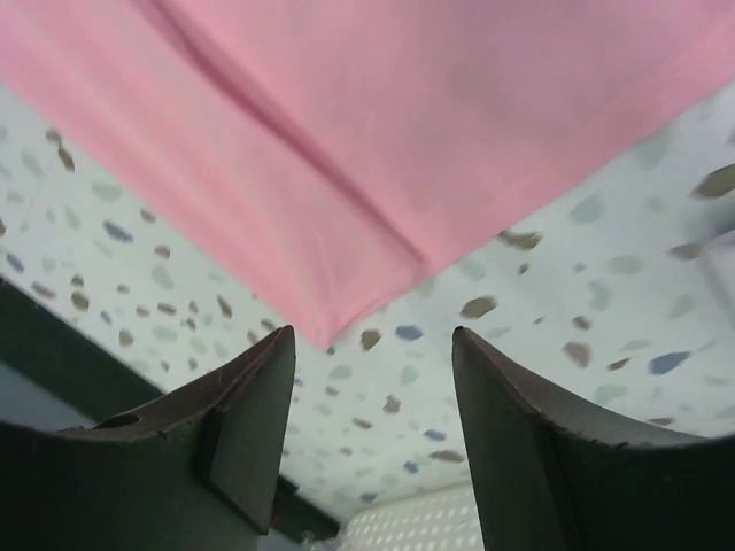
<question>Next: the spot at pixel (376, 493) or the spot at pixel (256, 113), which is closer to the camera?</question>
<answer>spot at pixel (256, 113)</answer>
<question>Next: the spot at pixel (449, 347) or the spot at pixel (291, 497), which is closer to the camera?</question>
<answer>spot at pixel (449, 347)</answer>
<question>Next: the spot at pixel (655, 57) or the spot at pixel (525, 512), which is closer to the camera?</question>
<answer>spot at pixel (525, 512)</answer>
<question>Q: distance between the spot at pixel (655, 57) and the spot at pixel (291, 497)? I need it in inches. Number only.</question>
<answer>16.8</answer>
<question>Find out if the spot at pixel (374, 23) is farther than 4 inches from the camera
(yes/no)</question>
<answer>Yes</answer>
